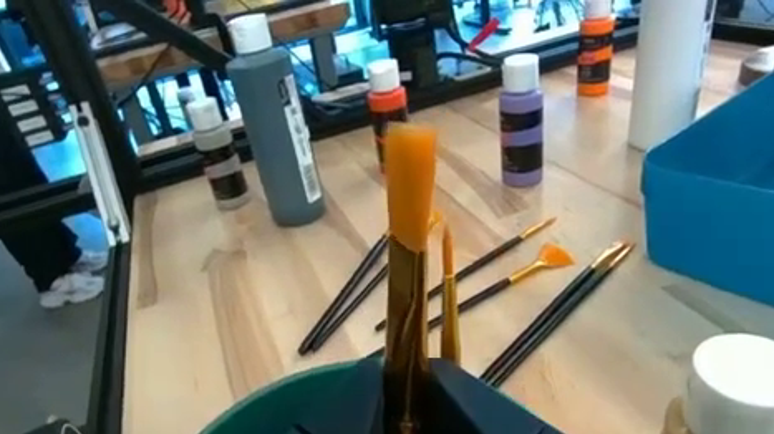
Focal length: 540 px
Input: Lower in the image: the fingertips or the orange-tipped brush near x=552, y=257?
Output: The fingertips
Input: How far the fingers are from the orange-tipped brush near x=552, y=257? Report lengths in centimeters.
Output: Roughly 27.7 cm
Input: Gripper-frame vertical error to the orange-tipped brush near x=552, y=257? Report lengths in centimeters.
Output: Down: 4.7 cm
